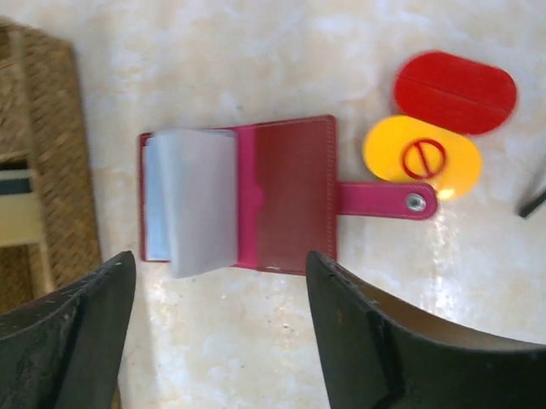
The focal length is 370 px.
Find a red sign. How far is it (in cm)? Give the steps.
Location: (415, 148)
Edge pixels: (415, 140), (433, 177)
Span in the image = √((433 − 415)² + (177 − 140)²) = 41 px
Physical span ≈ 2.3 cm
Distance from the camera = focal length × physical span / span in the image = 370 × 2.3 / 41 = 20.8 cm
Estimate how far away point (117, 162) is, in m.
0.311
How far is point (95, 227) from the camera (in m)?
0.315
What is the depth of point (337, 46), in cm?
25.1
